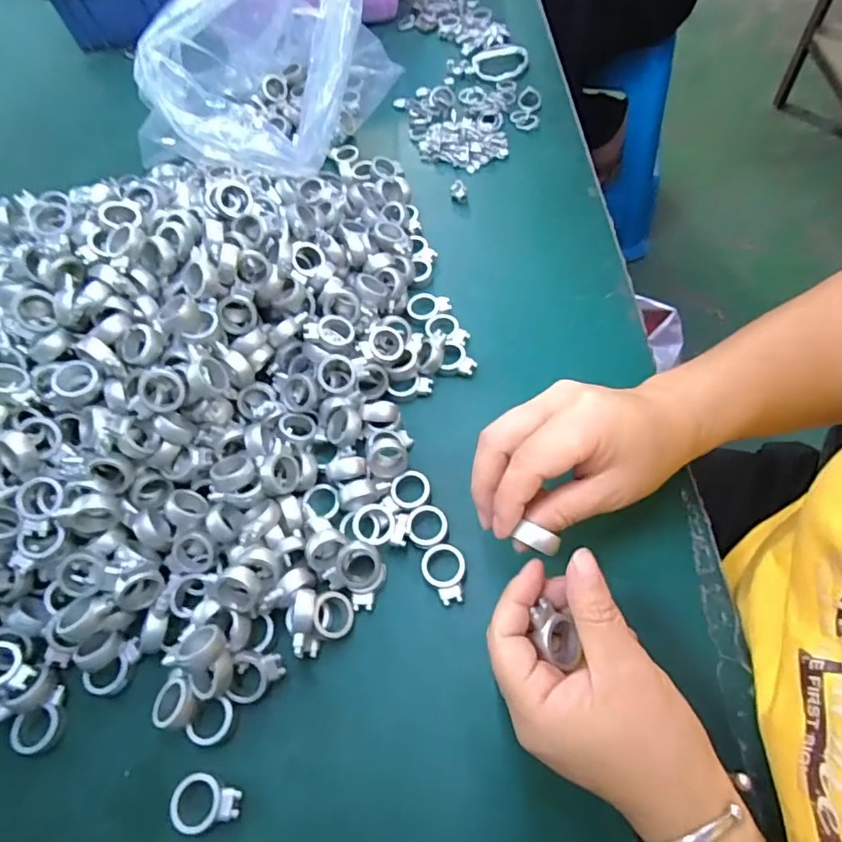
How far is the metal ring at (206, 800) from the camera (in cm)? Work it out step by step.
Edge pixels: (168, 805), (241, 805)
Real span: about 3.8 cm
Span in pixels = 241 - 168 = 73 px
Focal length: about 540 px
Depth = focal length * real span / span in pixels = 540 * 3.8 / 73 = 28.1 cm
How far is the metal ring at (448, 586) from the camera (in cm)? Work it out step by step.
Edge pixels: (445, 543), (445, 606)
Real span: about 3.8 cm
Span in pixels = 606 - 543 = 63 px
Depth = focal length * real span / span in pixels = 540 * 3.8 / 63 = 32.6 cm
